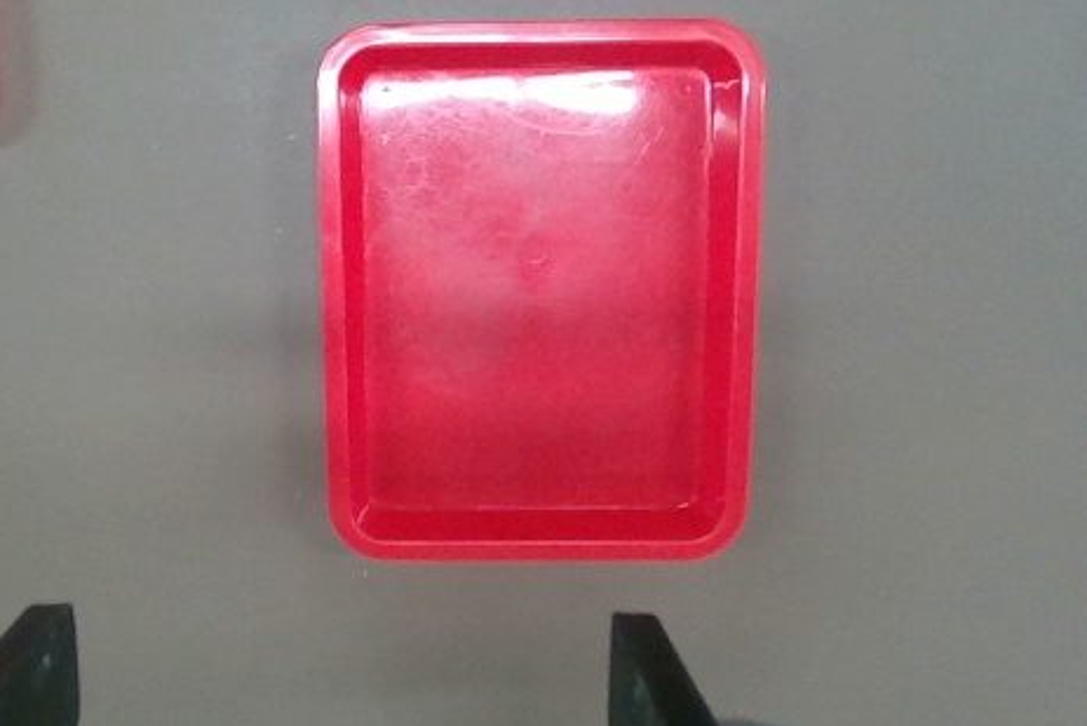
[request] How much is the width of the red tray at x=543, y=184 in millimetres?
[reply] Approximately 259 mm.
